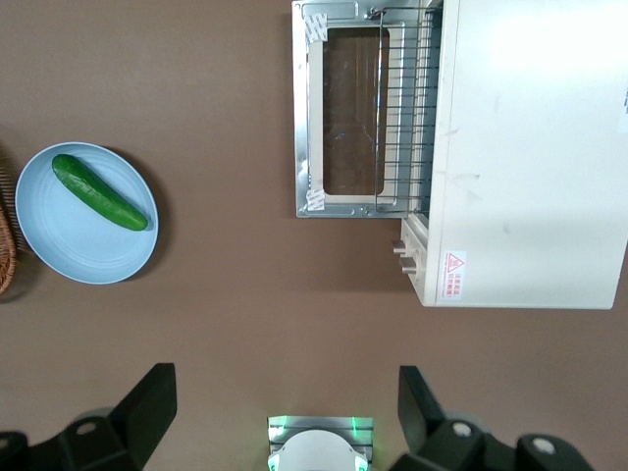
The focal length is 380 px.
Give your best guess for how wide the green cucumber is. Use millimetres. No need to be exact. 42 millimetres
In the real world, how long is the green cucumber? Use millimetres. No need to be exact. 159 millimetres
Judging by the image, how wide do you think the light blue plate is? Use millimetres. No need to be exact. 225 millimetres
